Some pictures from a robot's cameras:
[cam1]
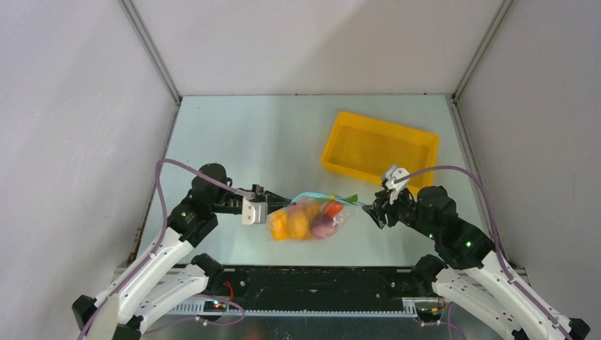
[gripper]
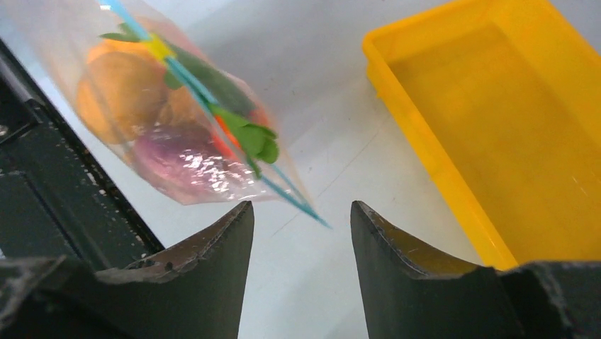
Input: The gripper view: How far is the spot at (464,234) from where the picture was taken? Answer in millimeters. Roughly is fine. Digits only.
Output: 347
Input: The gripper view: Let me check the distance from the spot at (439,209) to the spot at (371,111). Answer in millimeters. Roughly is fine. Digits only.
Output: 149
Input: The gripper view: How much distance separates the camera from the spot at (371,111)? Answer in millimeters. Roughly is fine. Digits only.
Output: 398
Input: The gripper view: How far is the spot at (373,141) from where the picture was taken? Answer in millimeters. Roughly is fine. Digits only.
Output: 384
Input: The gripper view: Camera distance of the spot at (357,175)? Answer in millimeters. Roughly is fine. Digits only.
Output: 370
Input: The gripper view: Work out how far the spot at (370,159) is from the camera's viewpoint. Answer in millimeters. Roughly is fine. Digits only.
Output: 377
